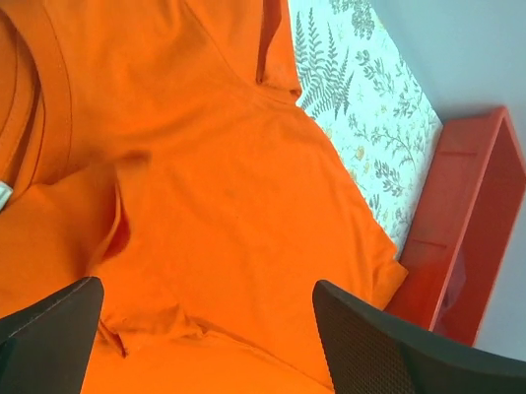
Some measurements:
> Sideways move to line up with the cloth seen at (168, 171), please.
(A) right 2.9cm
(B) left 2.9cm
(B) left 2.9cm
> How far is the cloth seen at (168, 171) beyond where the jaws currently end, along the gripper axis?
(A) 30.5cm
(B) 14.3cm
(B) 14.3cm
